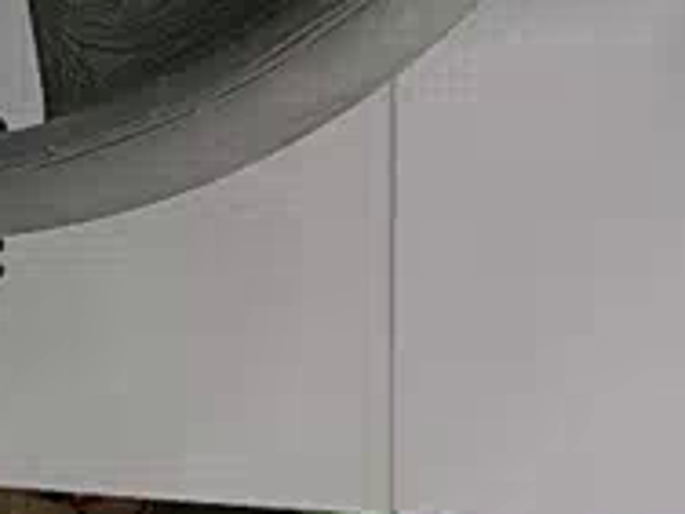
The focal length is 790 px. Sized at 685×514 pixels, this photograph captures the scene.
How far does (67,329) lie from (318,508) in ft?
0.48

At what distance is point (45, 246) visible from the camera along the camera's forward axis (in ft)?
1.25

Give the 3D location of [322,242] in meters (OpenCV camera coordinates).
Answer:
(-0.010, -0.007, 0.361)

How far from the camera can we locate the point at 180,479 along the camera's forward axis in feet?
1.25

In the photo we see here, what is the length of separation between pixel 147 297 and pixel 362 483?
132 mm

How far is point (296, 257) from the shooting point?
14.28 inches

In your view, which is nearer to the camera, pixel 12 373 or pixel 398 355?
pixel 398 355

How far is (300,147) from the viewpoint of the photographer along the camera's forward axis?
0.36 metres

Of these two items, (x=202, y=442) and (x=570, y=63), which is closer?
(x=570, y=63)

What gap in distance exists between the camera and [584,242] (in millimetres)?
344

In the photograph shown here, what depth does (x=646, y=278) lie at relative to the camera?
0.34 metres

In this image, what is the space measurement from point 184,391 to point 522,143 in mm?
193

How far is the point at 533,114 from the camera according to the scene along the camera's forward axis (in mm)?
342

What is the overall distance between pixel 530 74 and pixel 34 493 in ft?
2.16

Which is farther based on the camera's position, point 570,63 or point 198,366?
point 198,366

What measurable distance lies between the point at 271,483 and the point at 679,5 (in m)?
0.28

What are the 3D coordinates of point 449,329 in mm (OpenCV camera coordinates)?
(47, 32, 356)

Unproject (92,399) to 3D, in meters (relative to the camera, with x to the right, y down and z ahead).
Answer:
(-0.121, 0.068, 0.383)

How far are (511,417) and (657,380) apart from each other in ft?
0.21

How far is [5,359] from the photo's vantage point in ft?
1.27

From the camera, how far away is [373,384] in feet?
1.19
